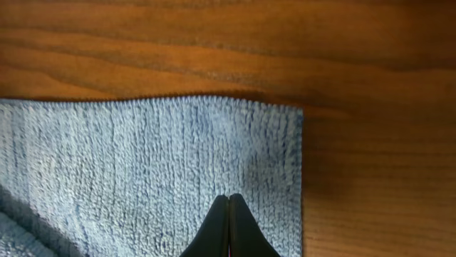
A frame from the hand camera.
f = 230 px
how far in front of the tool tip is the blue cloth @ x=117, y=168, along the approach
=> 1.5 inches
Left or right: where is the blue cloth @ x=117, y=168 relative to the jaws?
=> Left
